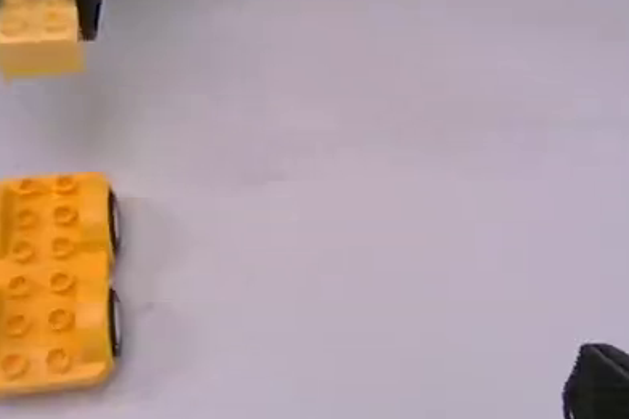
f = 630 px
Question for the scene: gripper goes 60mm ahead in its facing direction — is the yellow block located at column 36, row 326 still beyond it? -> Yes.
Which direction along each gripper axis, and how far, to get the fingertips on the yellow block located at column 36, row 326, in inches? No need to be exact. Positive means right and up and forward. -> [-4, -4, 5]
